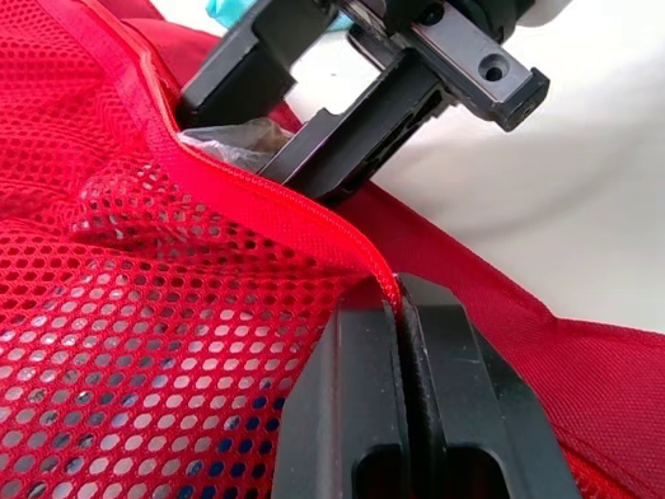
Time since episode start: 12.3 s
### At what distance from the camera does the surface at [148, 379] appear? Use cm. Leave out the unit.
10.4

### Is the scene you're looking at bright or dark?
Bright and well lit.

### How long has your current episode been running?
The episode has been running for 12.3 s.

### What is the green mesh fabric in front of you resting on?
The mesh is red, not green; it's on a white surface.

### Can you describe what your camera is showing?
Black gripper fingers are pinching the edge of a red mesh fabric item on a white surface, with another black gripper reaching in and some clear plastic showing inside.

